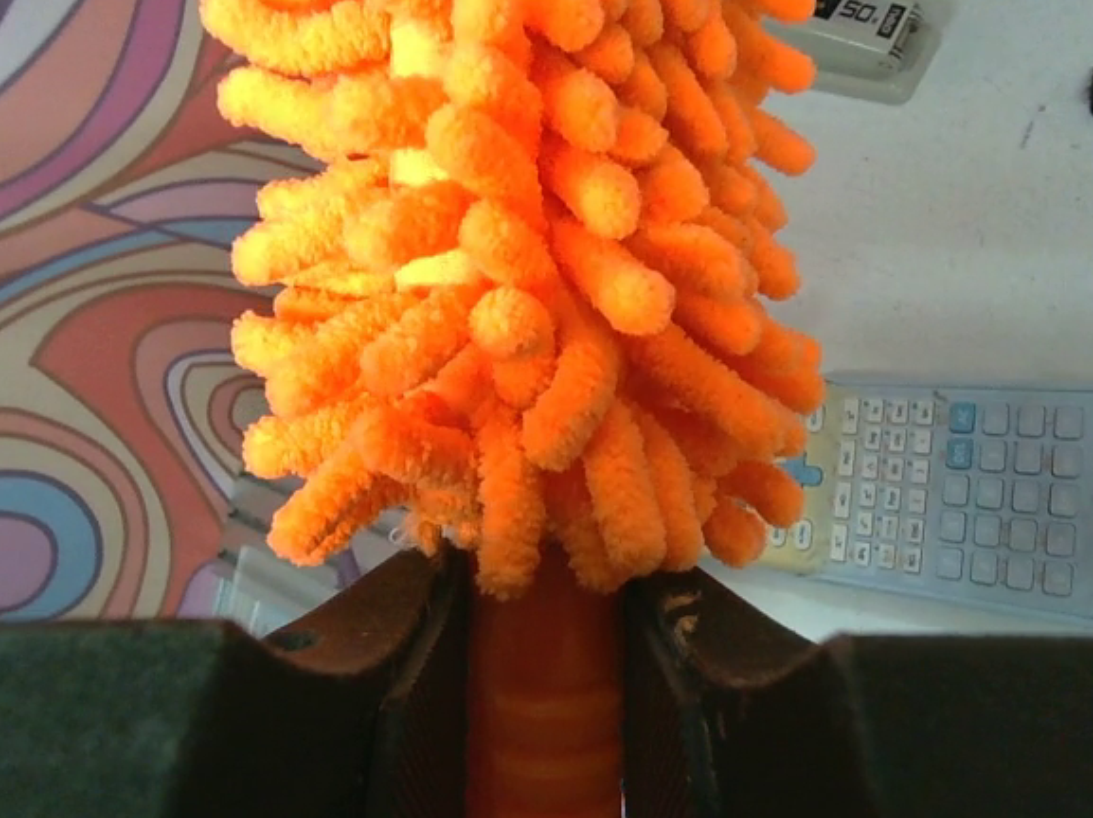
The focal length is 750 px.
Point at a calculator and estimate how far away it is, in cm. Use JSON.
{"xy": [963, 495], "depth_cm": 26.3}
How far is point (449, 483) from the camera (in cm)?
9.5
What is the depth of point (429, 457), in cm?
9.1
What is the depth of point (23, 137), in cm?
39.8
